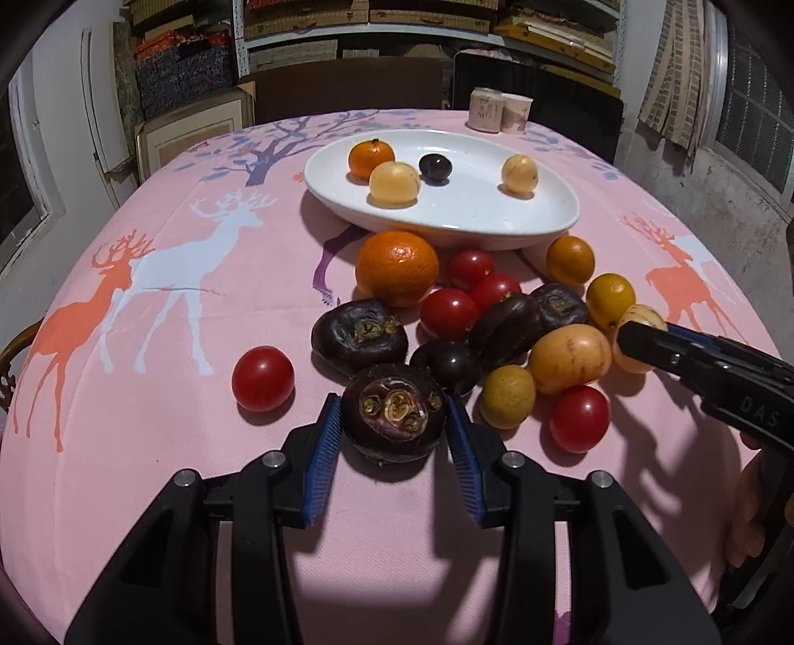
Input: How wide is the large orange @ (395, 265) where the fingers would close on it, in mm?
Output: 43 millimeters
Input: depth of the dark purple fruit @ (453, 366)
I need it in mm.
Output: 129 millimeters
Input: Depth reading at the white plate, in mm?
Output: 245 millimeters
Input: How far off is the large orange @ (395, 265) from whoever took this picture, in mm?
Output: 155 millimeters
